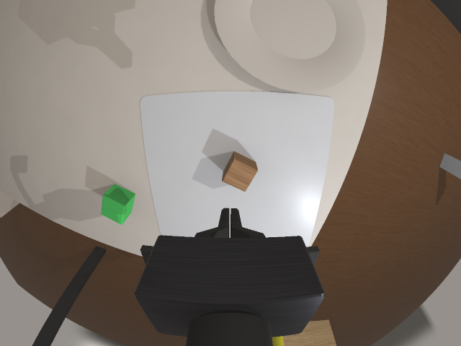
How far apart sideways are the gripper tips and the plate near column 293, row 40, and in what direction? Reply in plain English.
For the plate near column 293, row 40: 8.6 centimeters to the right.

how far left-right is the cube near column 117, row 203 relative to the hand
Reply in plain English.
Looks like 17.8 centimeters to the left.

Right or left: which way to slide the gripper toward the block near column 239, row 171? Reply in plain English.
I'm going with right.

